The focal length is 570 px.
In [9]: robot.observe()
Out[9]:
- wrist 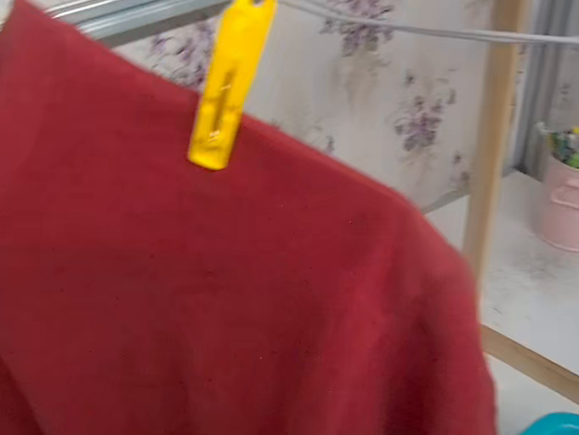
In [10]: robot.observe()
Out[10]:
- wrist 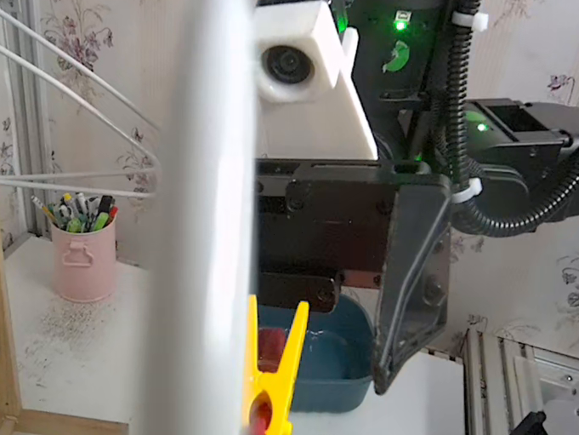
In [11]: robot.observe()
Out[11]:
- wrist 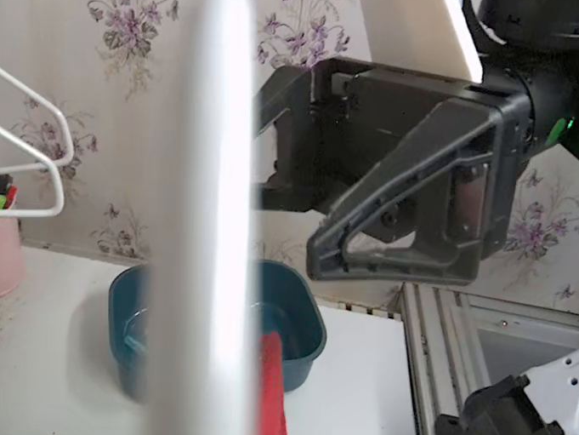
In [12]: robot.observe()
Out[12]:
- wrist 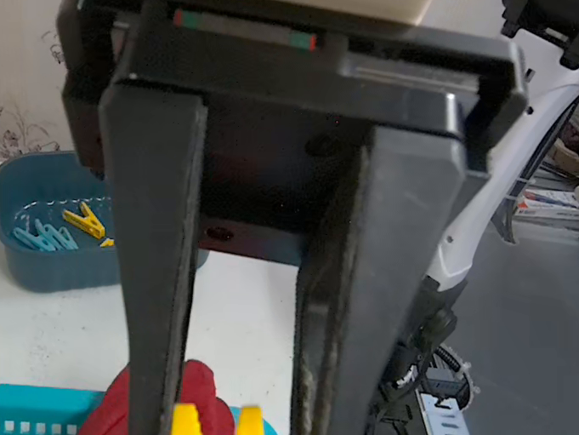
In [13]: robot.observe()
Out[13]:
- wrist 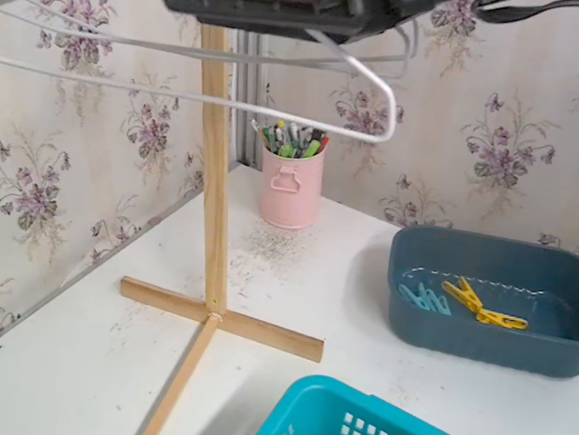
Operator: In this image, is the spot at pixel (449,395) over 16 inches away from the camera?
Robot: yes
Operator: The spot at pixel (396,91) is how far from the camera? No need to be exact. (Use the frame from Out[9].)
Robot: 32 inches
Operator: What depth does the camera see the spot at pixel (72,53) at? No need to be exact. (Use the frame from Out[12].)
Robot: 5 inches
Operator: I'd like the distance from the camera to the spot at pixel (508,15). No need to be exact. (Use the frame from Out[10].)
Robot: 28 inches
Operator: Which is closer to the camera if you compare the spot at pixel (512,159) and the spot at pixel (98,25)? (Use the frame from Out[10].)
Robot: the spot at pixel (512,159)
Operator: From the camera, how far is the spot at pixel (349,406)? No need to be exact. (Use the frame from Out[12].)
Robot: 5 inches
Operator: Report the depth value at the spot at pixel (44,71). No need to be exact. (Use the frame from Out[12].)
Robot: 29 inches
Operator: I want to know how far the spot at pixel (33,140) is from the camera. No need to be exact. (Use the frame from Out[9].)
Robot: 8 inches
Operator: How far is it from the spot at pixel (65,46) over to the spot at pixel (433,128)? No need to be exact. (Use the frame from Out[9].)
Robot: 30 inches
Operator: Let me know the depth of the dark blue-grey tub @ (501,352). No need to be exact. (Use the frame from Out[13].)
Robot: 27 inches
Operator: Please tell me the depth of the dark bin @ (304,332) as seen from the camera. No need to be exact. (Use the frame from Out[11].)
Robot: 28 inches
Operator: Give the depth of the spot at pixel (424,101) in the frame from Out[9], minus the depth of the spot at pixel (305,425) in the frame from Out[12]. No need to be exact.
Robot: 29 inches
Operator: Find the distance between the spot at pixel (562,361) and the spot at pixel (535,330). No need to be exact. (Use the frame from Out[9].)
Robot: 2 inches
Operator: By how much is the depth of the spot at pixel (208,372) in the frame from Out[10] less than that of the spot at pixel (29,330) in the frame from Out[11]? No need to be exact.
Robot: 23 inches
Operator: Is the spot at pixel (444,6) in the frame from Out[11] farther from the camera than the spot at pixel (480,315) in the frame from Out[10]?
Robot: no
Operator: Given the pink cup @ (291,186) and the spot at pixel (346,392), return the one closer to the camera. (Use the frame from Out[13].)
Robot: the spot at pixel (346,392)
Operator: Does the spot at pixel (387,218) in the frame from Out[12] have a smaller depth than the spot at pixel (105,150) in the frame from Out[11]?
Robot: yes
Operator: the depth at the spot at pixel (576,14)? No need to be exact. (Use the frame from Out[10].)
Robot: 27 inches
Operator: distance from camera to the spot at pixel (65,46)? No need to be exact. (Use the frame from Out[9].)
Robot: 7 inches
